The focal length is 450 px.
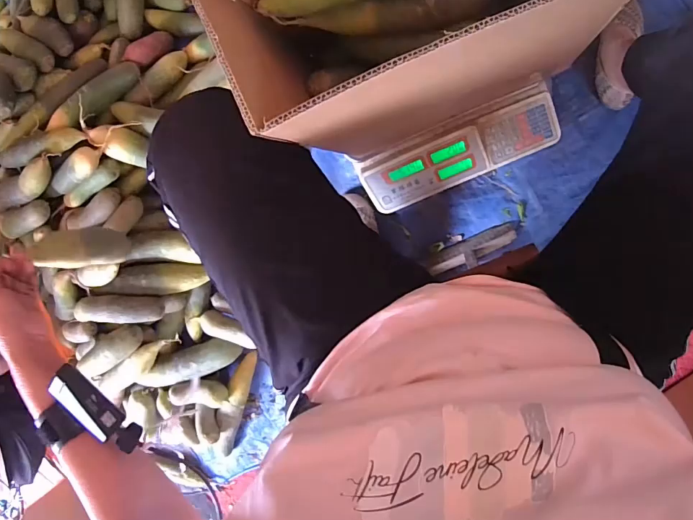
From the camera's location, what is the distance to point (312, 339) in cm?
42.6

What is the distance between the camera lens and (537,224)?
0.697m

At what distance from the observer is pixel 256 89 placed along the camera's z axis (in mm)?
347

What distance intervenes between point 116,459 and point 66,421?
0.056m

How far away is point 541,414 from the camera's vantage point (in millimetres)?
206

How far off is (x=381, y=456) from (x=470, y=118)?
52.3cm

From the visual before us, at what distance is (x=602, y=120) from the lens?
641 millimetres

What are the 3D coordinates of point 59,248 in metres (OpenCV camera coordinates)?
(-0.349, -0.014, 0.460)

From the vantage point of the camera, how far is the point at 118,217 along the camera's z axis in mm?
744

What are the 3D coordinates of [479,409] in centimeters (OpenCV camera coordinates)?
(7.3, 8.2, 22.6)

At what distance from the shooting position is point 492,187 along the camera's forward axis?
2.280 ft

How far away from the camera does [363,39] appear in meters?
0.463

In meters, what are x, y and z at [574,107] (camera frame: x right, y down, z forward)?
(0.385, -0.260, 0.653)

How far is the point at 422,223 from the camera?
0.742 m
